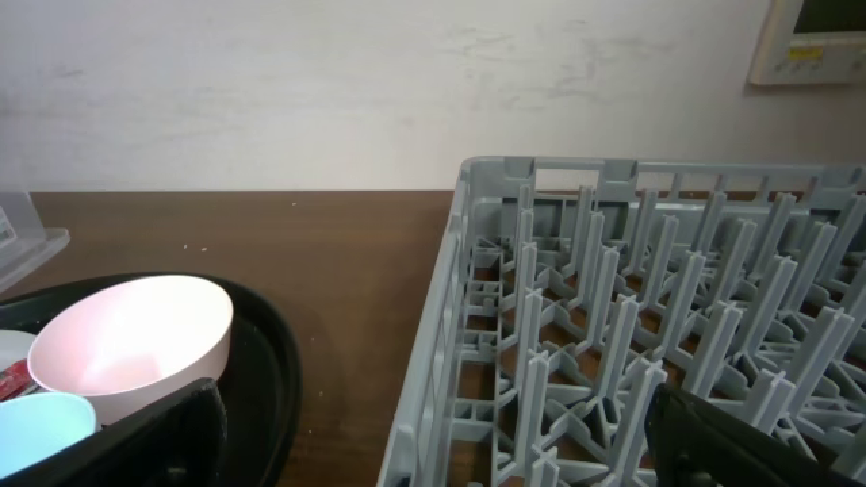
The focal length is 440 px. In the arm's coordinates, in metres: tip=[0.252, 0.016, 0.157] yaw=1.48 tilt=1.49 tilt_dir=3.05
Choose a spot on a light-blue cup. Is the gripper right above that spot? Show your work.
Light-blue cup: pixel (49, 418)
Going straight down, the gripper lands: below the image
Offset right in the image ~ -0.184 m
Offset up in the image ~ 0.074 m
Image right, in the arm's axes = (cos(yaw), sin(yaw)) = (cos(1.48), sin(1.48)) = (0.091, 0.996)
Image up, in the arm's axes = (-sin(yaw), cos(yaw)) = (-0.996, 0.091)
Move = offset right * image right + offset up * image up = -0.184 * (0.091, 0.996) + 0.074 * (-0.996, 0.091) = (-0.090, -0.177) m
Goal = tip + move = (0.252, 0.016) + (-0.090, -0.177) = (0.162, -0.161) m
Distance to move = sqrt((-0.090)**2 + (-0.177)**2) = 0.199 m
Lined up (within 0.02 m)? 0.199 >= 0.02, so no
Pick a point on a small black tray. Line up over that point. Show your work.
Small black tray: pixel (260, 380)
Going straight down, the gripper lands: below the image
Offset right in the image ~ -0.132 m
Offset up in the image ~ 0.166 m
Image right, in the arm's axes = (cos(yaw), sin(yaw)) = (cos(1.48), sin(1.48)) = (0.091, 0.996)
Image up, in the arm's axes = (-sin(yaw), cos(yaw)) = (-0.996, 0.091)
Move = offset right * image right + offset up * image up = -0.132 * (0.091, 0.996) + 0.166 * (-0.996, 0.091) = (-0.177, -0.116) m
Goal = tip + move = (0.252, 0.016) + (-0.177, -0.116) = (0.075, -0.100) m
Distance to move = sqrt((-0.177)**2 + (-0.116)**2) = 0.212 m
Lined up before moving (within 0.02 m)? 0.212 >= 0.02, so no
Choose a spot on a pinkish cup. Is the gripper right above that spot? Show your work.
Pinkish cup: pixel (133, 342)
Going straight down, the gripper lands: below the image
Offset right in the image ~ -0.238 m
Offset up in the image ~ 0.192 m
Image right, in the arm's axes = (cos(yaw), sin(yaw)) = (cos(1.48), sin(1.48)) = (0.091, 0.996)
Image up, in the arm's axes = (-sin(yaw), cos(yaw)) = (-0.996, 0.091)
Move = offset right * image right + offset up * image up = -0.238 * (0.091, 0.996) + 0.192 * (-0.996, 0.091) = (-0.213, -0.220) m
Goal = tip + move = (0.252, 0.016) + (-0.213, -0.220) = (0.039, -0.204) m
Distance to move = sqrt((-0.213)**2 + (-0.220)**2) = 0.306 m
Lined up (within 0.02 m)? 0.306 >= 0.02, so no
